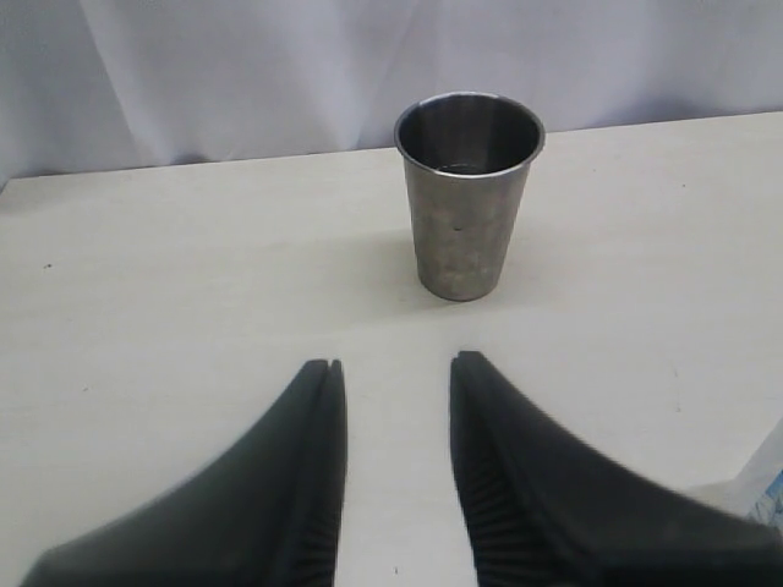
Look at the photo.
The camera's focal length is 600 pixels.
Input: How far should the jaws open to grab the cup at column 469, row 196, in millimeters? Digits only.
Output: 73
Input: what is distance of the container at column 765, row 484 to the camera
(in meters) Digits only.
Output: 0.283
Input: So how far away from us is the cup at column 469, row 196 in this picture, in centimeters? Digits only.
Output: 34.4
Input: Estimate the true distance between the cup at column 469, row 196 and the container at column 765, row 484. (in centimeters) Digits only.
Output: 20.1
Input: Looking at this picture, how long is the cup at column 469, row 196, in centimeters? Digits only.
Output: 13.5
